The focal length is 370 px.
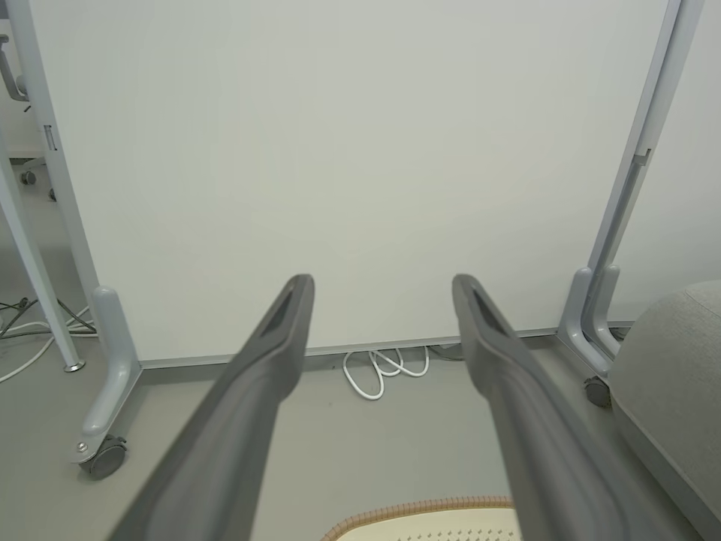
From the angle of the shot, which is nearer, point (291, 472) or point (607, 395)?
point (291, 472)

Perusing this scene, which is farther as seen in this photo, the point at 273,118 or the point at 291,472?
the point at 291,472

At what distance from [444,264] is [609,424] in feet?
1.541

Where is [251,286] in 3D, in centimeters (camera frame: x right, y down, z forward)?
(-19.9, 2.9, 69.6)

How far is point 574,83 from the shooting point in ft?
1.930

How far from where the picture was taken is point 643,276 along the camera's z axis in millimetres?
820

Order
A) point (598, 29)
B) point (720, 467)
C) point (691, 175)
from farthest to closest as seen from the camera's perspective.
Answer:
point (691, 175) > point (598, 29) > point (720, 467)

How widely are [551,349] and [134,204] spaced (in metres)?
0.947

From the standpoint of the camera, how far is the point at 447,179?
643 millimetres

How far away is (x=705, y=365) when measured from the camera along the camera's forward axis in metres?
0.444

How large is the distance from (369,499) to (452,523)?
18.9cm

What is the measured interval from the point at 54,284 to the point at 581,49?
1.474 metres

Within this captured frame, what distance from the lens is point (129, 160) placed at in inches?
22.55

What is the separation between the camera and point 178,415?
72.6 cm

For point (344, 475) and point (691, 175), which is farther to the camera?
point (691, 175)

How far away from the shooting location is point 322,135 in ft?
1.922

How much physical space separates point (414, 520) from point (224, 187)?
53.9 centimetres

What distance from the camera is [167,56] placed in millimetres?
515

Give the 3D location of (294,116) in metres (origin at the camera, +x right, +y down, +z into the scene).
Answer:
(-0.102, -0.238, 0.567)

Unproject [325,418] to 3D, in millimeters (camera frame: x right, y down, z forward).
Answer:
(-66, 284, 721)

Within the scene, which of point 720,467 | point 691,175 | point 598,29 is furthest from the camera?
point 691,175

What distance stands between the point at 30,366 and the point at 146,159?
608mm

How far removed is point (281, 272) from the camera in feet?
2.251
